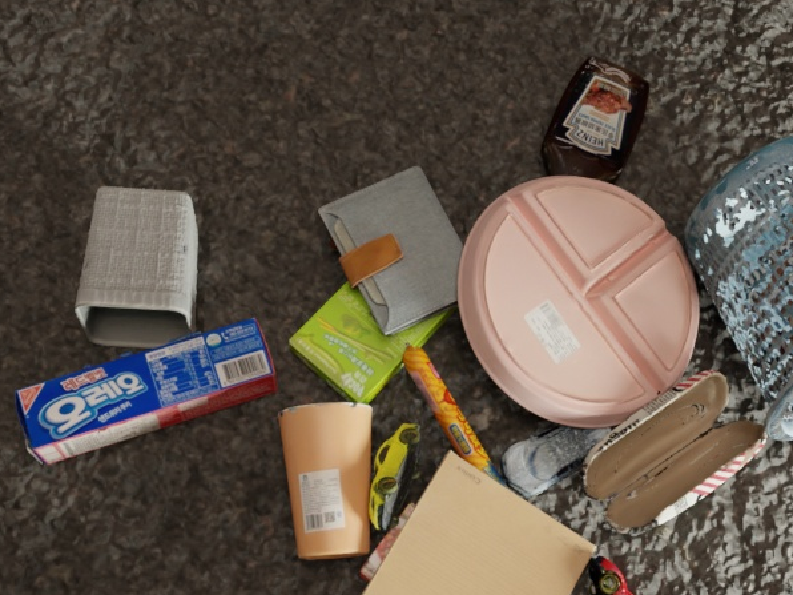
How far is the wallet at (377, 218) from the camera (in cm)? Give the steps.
Edge pixels: (370, 185), (431, 316)
True span ≈ 12.5 cm
Span in pixels = √((431 - 370)² + (316 - 185)²) = 145 px
Focal length ≈ 1220 px
Distance = focal length × true span / span in pixels = 1220 × 12.5 / 145 = 105.2 cm
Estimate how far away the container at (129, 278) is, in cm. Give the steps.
Edge pixels: (135, 187), (135, 348)
True span ≈ 13.6 cm
Span in pixels = 348 - 187 = 161 px
Distance = focal length × true span / span in pixels = 1220 × 13.6 / 161 = 103.1 cm
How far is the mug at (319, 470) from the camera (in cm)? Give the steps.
Edge pixels: (325, 402), (325, 559)
True span ≈ 13.0 cm
Span in pixels = 559 - 402 = 157 px
Distance = focal length × true span / span in pixels = 1220 × 13.0 / 157 = 101.0 cm
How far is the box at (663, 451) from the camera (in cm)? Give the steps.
Edge pixels: (584, 491), (728, 385)
True span ≈ 15.3 cm
Span in pixels = √((728 - 584)² + (491 - 385)²) = 179 px
Distance = focal length × true span / span in pixels = 1220 × 15.3 / 179 = 104.3 cm
